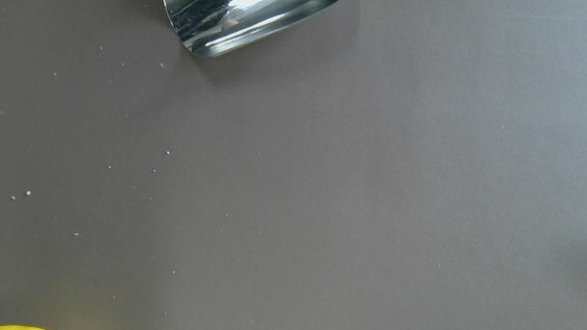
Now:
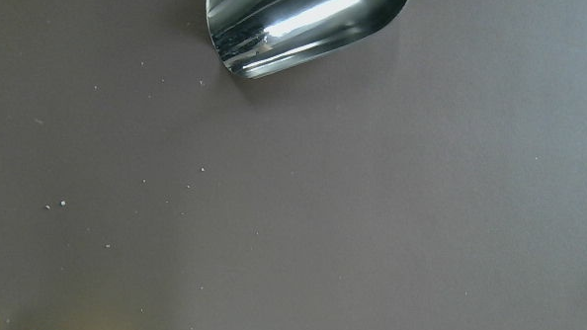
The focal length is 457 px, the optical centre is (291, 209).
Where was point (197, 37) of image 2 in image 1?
[155, 19]
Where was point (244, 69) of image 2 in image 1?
[204, 48]
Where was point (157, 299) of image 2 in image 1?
[129, 286]
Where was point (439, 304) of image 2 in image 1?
[412, 277]
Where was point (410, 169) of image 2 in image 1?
[377, 143]
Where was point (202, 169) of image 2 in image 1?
[167, 152]
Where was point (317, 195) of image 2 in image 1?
[285, 173]
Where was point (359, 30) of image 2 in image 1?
[319, 2]
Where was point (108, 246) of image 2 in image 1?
[76, 234]
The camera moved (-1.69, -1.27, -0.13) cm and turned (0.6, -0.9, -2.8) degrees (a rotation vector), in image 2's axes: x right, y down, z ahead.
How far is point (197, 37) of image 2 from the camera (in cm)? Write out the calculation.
In image 1: (155, 19)
Lens distortion: small
Corrected for the turn = (155, 19) rotated by (-0.6, 0.9, 2.8) degrees = (173, 19)
Disparity in x = 173 − 197 = -24 px
Pixels from centre = 173 − 291 = -118 px
Depth = (focal length × move right − pixels from centre × move ahead) / disparity = (457 × (-1.69) − (-118) × (-0.13)) / (-24) = (-772.33 − 15.34) / (-24) = -787.67 / (-24) = 32.8 cm
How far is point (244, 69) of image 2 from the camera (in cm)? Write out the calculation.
In image 1: (204, 48)
Lens distortion: small
Corrected for the turn = (204, 48) rotated by (-0.6, 0.9, 2.8) degrees = (220, 50)
Disparity in x = 220 − 244 = -24 px
Pixels from centre = 220 − 291 = -71 px
Depth = (focal length × move right − pixels from centre × move ahead) / disparity = (457 × (-1.69) − (-71) × (-0.13)) / (-24) = (-772.33 − 9.23) / (-24) = -781.56 / (-24) = 32.6 cm
